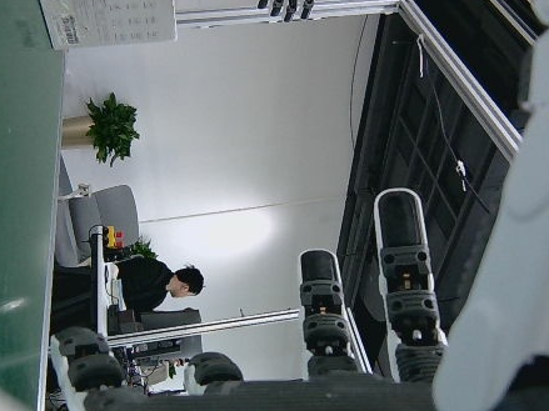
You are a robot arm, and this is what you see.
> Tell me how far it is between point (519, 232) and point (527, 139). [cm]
1.8 cm
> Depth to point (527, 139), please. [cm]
10.7 cm
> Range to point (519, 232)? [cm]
10.2 cm
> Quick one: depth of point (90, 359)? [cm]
22.0 cm
